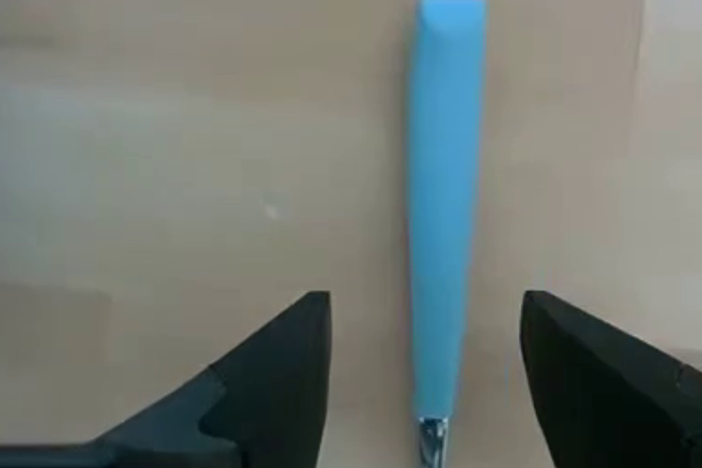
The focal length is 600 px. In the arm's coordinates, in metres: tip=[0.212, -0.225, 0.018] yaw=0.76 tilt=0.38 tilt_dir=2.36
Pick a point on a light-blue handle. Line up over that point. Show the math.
Light-blue handle: pixel (445, 207)
Where the gripper would land: (434, 308)
Error right in the image ≈ 0.002 m
Error up in the image ≈ 0.021 m
Image right, in the arm's axes = (cos(yaw), sin(yaw)) = (cos(0.76), sin(0.76)) = (0.725, 0.689)
Image up, in the arm's axes = (-sin(yaw), cos(yaw)) = (-0.689, 0.725)
Move = error right × image right + error up × image up = 0.002 × (0.725, 0.689) + 0.021 × (-0.689, 0.725) = (-0.013, 0.017) m
New position = tip + move = (0.212, -0.225) + (-0.013, 0.017) = (0.199, -0.208) m
Length of the move = √((-0.013)² + 0.017²) = 0.021 m
Lined up before moving (within 0.02 m)? 0.021 ≥ 0.02, so no
